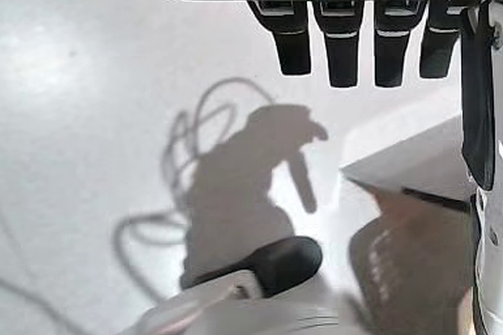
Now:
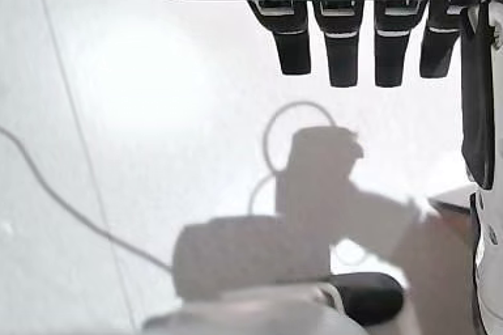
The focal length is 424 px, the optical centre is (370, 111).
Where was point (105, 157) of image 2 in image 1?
out of view
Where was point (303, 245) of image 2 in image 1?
[224, 229]
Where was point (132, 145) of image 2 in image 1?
[28, 156]
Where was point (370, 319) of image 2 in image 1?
[290, 284]
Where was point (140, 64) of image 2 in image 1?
[22, 69]
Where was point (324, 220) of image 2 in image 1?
[243, 203]
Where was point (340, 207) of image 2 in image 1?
[257, 188]
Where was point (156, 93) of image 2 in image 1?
[45, 98]
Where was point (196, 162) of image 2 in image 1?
[102, 164]
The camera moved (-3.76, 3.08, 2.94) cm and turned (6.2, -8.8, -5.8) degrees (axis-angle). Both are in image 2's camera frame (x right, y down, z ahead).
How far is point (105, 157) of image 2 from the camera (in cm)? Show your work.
Same point in image 1: out of view, so can't triangulate
Depth by eye ~ 52.2 cm
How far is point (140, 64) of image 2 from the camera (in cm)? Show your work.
Same point in image 1: (22, 69)
Lens distortion: small
With the camera's turn undone = (22, 69) rotated by (-6.2, 8.8, 5.8) degrees = (125, 89)
Shift in y = 89 - 64 = 25 px
Pixels from centre = 89 - 111 = -22 px
Depth = (focal length * move down - pixels from centre * move ahead) / shift = (424 * 3.08 - (-22) * 2.94) / 25 = (1305.92 - (-64.68)) / 25 = 1370.6 / 25 = 54.8 cm
